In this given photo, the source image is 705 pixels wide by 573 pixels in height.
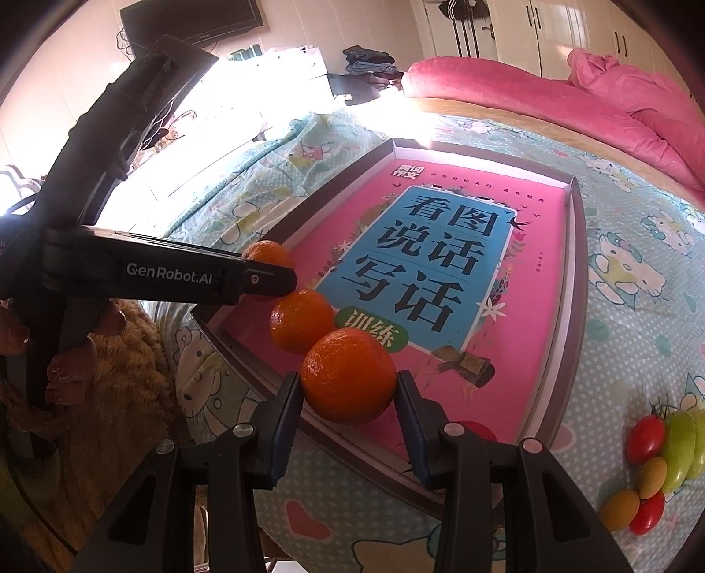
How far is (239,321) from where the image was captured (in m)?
0.196

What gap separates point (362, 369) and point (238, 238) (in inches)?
9.20

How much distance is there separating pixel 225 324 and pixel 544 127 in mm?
638

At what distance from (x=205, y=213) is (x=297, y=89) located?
48.25 inches

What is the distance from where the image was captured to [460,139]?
32.7cm

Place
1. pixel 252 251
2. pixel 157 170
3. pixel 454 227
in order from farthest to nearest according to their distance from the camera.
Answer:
pixel 157 170, pixel 454 227, pixel 252 251

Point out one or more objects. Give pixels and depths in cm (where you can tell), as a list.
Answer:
- brown plush toy (128,366): 15.6 cm
- red tomato (477,430)
- TV (193,17)

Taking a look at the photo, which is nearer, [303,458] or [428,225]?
[303,458]

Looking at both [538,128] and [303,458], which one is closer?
[303,458]

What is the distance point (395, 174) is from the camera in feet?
0.908

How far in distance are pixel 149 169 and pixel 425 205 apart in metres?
1.227

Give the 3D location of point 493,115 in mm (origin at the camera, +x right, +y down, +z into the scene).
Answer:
(306, -412, 406)

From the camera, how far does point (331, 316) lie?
15.9cm

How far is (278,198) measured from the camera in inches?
12.43

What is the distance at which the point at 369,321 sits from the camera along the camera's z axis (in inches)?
6.65

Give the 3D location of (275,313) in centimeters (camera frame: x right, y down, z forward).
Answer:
(-4.4, 0.3, 15.7)

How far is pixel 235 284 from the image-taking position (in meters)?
0.099

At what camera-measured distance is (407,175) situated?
0.891 ft
